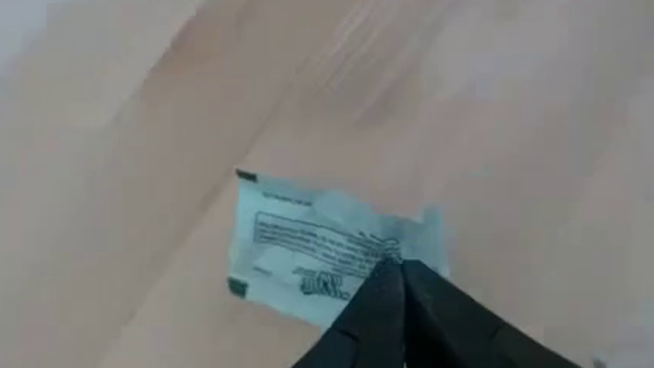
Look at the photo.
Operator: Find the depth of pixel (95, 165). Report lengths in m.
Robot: 0.165 m
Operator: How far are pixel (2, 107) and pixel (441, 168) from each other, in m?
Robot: 0.149 m
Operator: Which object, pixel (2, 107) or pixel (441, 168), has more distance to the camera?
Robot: pixel (2, 107)
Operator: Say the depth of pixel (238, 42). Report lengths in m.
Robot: 0.169 m
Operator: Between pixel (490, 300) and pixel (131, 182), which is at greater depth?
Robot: pixel (131, 182)
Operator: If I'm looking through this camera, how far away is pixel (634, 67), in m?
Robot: 0.148 m
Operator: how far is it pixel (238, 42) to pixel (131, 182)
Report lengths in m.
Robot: 0.057 m
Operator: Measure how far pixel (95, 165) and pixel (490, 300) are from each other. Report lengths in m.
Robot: 0.129 m
